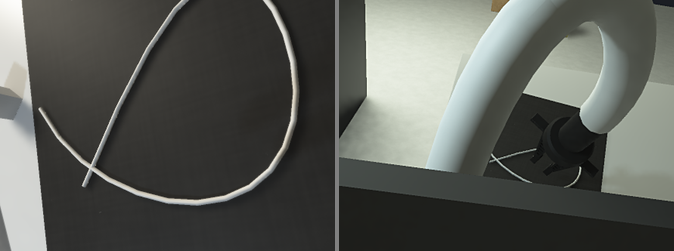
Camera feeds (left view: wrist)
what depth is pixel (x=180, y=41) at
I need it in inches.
It's about 8.3 in away.
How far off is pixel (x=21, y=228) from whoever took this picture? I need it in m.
Roughly 0.270 m.
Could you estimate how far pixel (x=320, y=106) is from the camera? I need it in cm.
About 16.2 cm from the camera.
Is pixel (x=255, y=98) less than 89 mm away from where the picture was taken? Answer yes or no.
no
